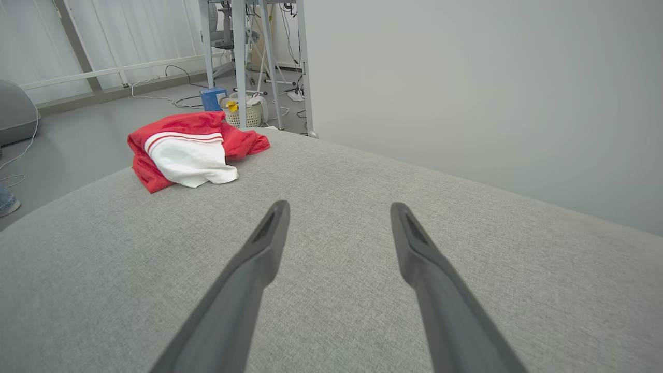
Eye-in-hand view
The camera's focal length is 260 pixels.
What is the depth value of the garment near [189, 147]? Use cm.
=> It's 33.2 cm away.
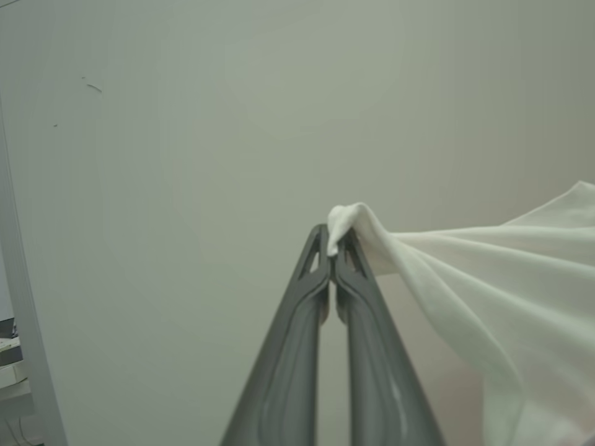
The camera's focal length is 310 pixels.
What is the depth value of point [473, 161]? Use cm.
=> It's 25.1 cm away.
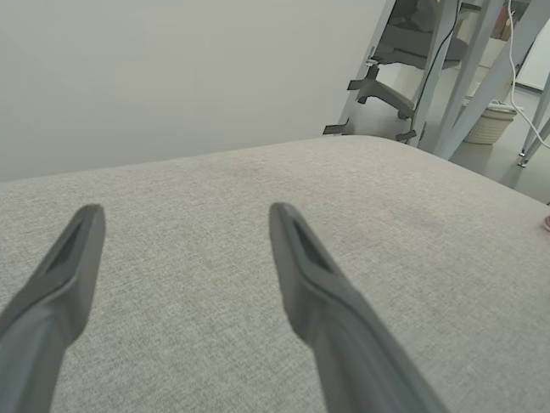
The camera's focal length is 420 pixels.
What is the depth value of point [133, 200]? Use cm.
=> It's 25.1 cm away.
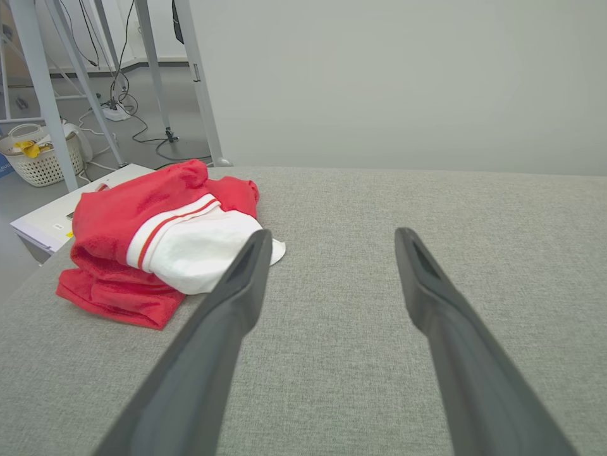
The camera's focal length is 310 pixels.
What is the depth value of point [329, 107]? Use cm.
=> It's 58.3 cm away.
